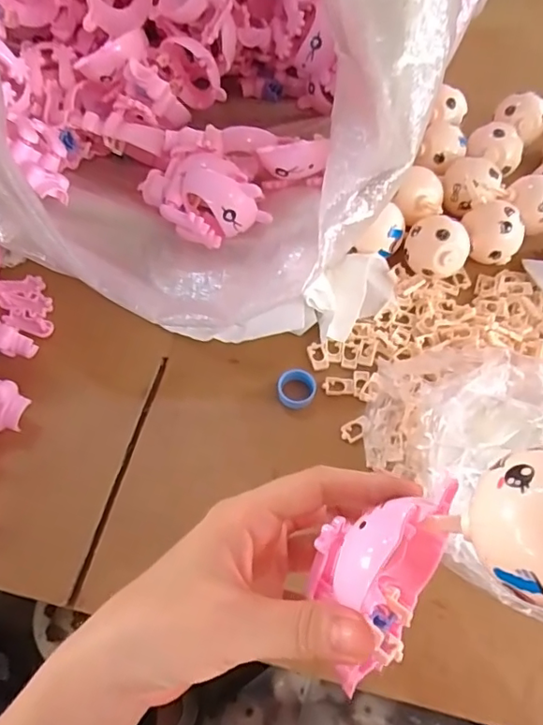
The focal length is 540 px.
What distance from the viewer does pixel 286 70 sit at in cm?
53.7

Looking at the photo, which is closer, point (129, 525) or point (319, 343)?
point (129, 525)

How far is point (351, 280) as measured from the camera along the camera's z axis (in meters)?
0.426

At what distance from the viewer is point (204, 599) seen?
20.7cm

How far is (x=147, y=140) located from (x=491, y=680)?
0.465 meters

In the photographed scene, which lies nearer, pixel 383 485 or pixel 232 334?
pixel 383 485

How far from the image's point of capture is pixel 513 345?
398 mm

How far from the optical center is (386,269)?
429mm

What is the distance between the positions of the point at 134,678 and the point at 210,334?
241 millimetres

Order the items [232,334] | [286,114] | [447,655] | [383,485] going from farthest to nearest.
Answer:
[286,114] → [232,334] → [447,655] → [383,485]

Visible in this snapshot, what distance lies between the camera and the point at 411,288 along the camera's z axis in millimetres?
428

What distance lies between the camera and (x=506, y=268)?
0.447 metres

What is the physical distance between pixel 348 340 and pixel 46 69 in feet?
1.173

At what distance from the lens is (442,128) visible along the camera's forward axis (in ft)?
1.533

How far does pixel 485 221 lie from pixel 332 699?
0.512 m

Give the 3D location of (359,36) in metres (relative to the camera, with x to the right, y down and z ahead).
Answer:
(0.056, -0.207, 0.343)

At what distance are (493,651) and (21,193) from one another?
1.317ft

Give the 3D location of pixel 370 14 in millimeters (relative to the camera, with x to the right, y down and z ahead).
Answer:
(62, -217, 337)

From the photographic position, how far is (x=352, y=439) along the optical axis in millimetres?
374

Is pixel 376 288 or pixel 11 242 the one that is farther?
pixel 376 288

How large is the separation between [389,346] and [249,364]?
10.6 cm

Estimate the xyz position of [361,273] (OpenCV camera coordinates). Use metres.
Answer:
(0.070, -0.069, 0.419)

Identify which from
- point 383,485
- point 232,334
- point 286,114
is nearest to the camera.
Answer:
point 383,485
